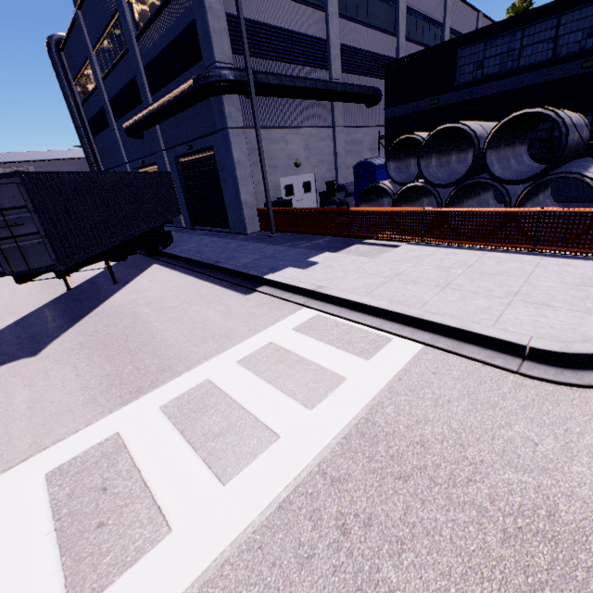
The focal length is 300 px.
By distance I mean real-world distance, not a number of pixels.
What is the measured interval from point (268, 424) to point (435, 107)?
18.7 m

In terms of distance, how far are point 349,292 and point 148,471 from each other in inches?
197

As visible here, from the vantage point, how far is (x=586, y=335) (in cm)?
442

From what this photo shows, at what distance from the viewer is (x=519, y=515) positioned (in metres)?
2.64

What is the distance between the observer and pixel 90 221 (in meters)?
9.34

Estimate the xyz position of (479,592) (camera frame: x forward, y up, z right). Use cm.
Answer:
(222, -222, 137)

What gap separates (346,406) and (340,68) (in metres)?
21.0

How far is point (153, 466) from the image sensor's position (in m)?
3.56

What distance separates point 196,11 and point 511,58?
14.1m

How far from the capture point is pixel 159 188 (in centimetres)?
1526

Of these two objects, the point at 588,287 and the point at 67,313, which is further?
the point at 67,313

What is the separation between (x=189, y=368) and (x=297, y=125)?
53.4 ft

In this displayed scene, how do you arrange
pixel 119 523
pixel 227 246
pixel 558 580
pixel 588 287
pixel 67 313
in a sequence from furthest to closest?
pixel 227 246
pixel 67 313
pixel 588 287
pixel 119 523
pixel 558 580

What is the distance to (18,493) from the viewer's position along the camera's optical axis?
3447 mm

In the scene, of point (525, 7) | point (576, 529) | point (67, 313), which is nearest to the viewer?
point (576, 529)

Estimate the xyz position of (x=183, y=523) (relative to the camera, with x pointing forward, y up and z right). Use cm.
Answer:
(293, -224, -111)

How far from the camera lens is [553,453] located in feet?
10.2

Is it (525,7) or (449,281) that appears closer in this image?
(449,281)

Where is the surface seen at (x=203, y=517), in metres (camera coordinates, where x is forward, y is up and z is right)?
(2.95, -2.20, -0.93)

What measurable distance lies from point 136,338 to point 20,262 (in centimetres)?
379

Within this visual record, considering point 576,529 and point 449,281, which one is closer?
point 576,529

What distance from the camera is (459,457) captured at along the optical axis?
321 centimetres

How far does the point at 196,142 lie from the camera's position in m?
16.6
